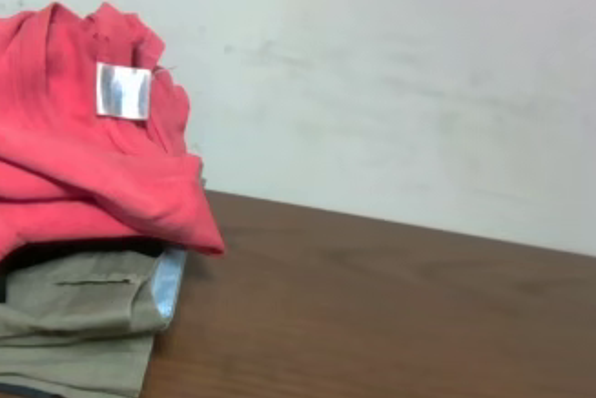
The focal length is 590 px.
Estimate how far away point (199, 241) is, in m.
0.373
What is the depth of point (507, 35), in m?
0.532
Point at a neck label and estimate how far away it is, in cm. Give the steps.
Position in the image: (121, 92)
Opposite edges: (97, 92), (148, 92)
Size in pixels = 148 - 97 = 51 px
True size: about 3.3 cm
Depth = focal length * true size / size in pixels = 590 * 3.3 / 51 = 38.2 cm
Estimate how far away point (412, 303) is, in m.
0.493
